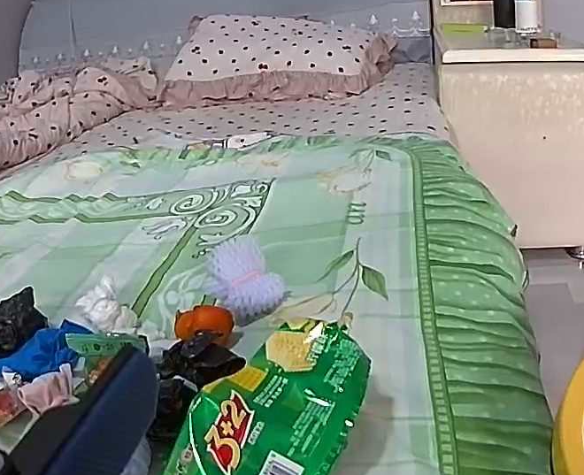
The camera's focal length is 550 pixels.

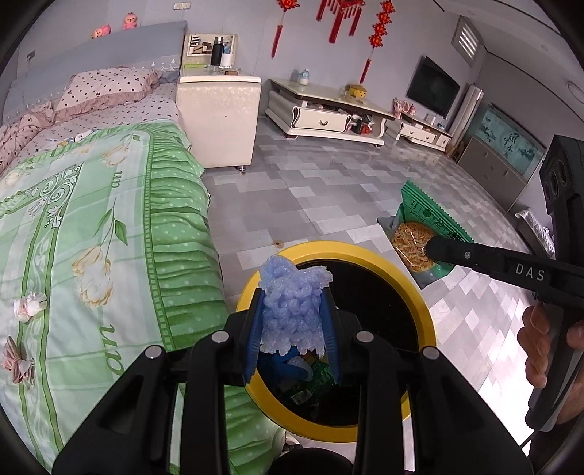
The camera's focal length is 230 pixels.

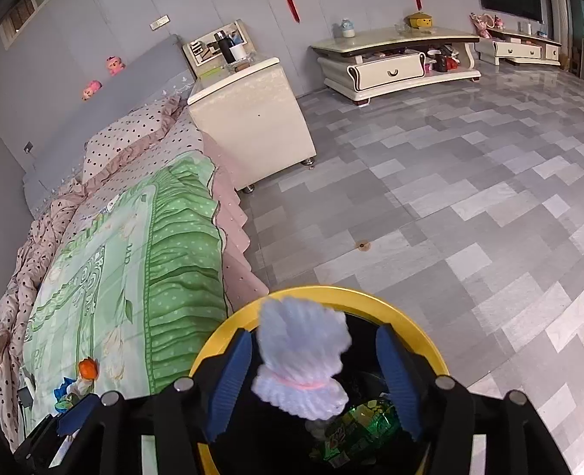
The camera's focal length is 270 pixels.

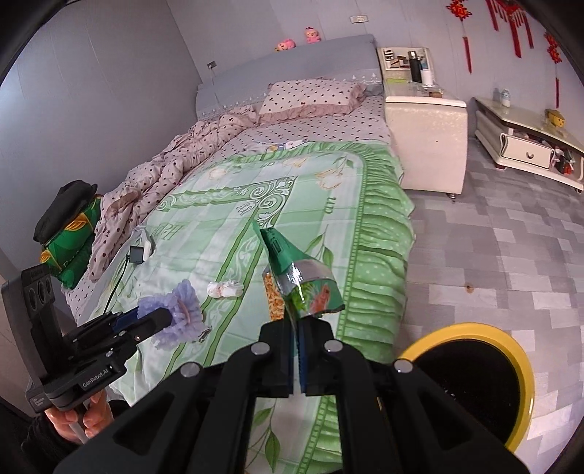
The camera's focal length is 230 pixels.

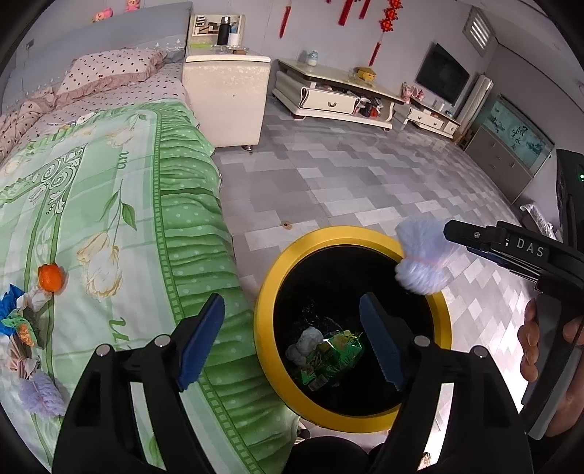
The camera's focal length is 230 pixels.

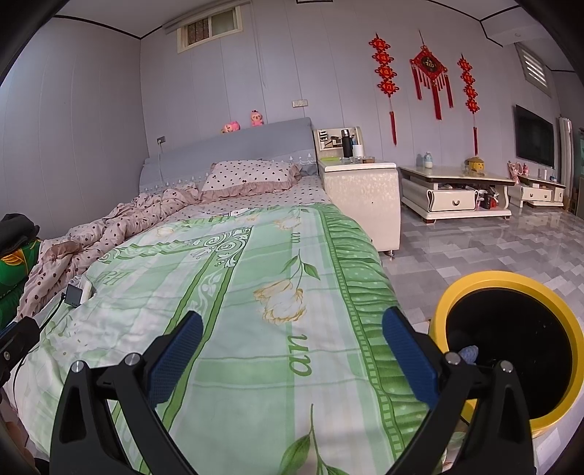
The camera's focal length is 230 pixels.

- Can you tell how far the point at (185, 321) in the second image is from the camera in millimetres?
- 233 mm
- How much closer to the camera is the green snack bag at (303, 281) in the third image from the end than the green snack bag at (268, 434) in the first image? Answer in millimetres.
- 187 mm
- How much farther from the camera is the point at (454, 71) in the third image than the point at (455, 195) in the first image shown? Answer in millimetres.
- 885 mm
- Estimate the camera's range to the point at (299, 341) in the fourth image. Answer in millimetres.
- 91 mm
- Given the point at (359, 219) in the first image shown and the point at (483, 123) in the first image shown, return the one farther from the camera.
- The point at (483, 123) in the first image shown
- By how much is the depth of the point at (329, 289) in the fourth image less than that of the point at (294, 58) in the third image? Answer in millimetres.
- 1801 mm
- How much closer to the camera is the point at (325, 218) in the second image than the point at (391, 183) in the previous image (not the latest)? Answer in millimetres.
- 270 mm
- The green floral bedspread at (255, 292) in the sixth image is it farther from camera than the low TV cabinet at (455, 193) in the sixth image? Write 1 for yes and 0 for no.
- 0
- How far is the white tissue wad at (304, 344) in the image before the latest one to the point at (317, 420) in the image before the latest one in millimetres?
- 200 mm
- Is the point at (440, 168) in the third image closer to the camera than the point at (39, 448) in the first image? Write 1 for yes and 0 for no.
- 0
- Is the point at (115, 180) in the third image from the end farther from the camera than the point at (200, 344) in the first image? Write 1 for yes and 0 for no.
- 1
